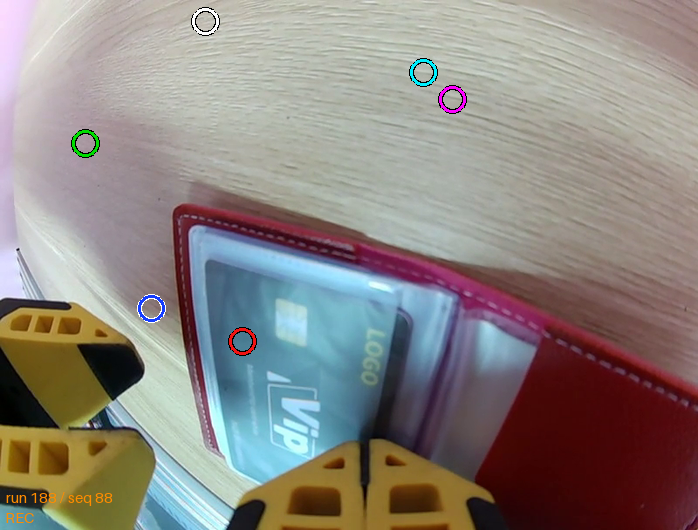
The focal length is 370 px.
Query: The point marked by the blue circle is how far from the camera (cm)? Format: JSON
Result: {"estimate_cm": 13.5}
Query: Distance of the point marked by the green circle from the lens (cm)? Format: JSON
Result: {"estimate_cm": 13.6}
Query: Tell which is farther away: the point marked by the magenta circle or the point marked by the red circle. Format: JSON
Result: {"estimate": "point marked by the red circle"}
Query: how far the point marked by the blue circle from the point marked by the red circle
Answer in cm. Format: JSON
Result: {"estimate_cm": 7.1}
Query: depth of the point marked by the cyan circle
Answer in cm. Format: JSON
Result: {"estimate_cm": 6.2}
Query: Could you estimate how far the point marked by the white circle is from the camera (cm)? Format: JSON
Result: {"estimate_cm": 8.1}
